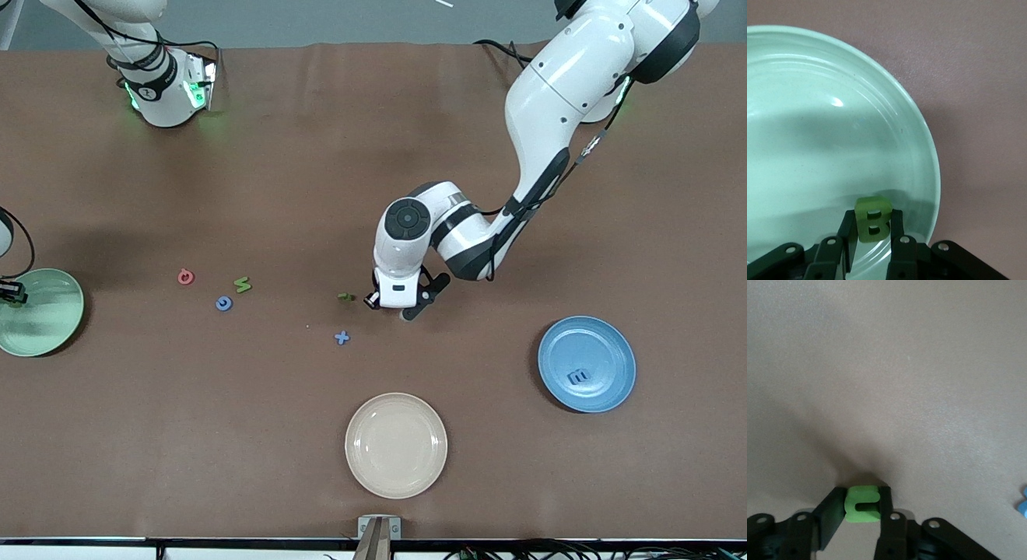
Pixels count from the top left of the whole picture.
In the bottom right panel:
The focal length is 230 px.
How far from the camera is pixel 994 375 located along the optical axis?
149mm

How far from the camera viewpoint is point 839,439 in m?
0.144

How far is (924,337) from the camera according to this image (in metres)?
0.139

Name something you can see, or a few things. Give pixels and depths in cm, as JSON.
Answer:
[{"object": "small green letter", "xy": [862, 502], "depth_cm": 14.8}]

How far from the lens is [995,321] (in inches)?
5.63

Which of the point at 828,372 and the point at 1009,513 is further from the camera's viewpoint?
the point at 1009,513

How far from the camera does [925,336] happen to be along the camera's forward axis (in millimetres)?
139

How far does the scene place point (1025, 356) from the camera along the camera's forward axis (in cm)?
15.0

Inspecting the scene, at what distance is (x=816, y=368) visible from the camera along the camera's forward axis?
0.134 m

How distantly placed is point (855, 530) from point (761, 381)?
0.117m

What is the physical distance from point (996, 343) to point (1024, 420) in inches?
2.21

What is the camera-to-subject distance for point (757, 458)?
139mm

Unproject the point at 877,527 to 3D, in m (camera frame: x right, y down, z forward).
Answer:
(-0.007, 0.077, 0.159)

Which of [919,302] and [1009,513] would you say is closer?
[919,302]

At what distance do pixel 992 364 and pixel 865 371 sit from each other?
0.267ft

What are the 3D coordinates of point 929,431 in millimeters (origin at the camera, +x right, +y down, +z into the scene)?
(28, 8, 151)

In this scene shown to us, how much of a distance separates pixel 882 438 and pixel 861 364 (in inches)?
1.89

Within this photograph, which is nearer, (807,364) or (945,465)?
(807,364)
